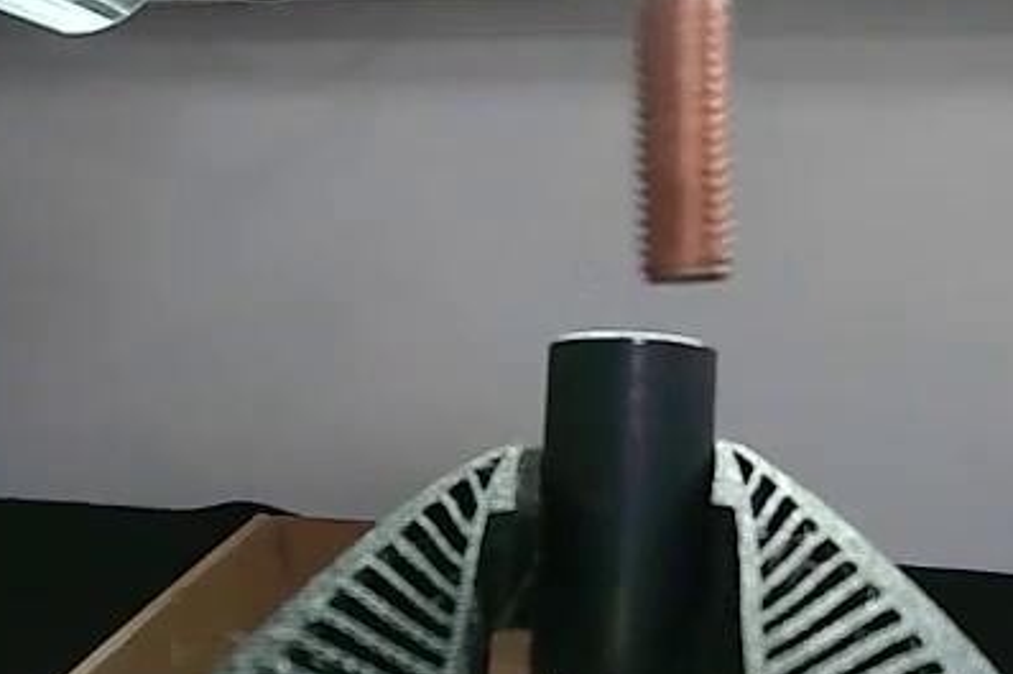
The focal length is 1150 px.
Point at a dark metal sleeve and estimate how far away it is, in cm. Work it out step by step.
Location: (628, 396)
Edge pixels: (542, 507), (708, 514)
Apparent size = √((708 − 542)² + (514 − 507)²) = 166 px
True size ≈ 1.8 cm
Depth = focal length × true size ÷ apparent size = 1150 × 1.8 ÷ 166 = 12.5 cm
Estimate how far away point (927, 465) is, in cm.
50.3
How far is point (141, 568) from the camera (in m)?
0.541
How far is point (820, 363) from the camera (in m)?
0.502
